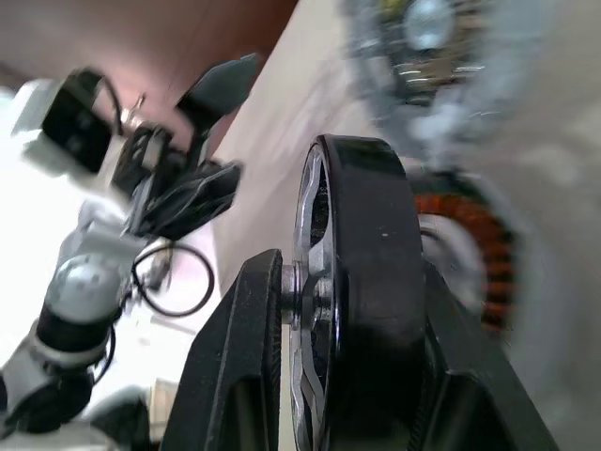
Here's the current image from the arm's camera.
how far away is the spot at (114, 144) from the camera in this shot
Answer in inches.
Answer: 8.5 inches
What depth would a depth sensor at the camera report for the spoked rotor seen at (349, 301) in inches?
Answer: 2.4 inches
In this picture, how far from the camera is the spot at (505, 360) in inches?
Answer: 2.4 inches
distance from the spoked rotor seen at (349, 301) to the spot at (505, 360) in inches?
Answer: 1.1 inches
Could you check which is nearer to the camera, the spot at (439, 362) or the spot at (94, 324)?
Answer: The spot at (439, 362)
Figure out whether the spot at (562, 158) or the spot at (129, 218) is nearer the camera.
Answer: The spot at (562, 158)
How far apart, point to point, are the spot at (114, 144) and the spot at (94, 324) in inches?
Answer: 6.2 inches
